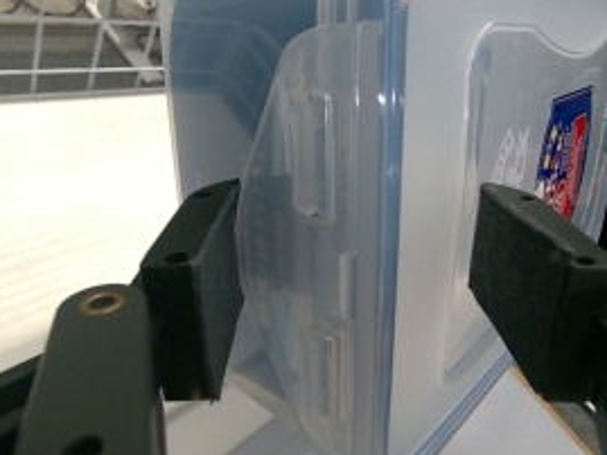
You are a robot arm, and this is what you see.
Prompt: Pick the nearer of pixel (359, 102) and pixel (468, 75).
Response: pixel (359, 102)

Prompt: Pick the nearer of pixel (84, 327) and pixel (321, 16).
Response: pixel (84, 327)

Prompt: Pick the nearer of pixel (538, 332) and pixel (434, 293).
Response: pixel (538, 332)

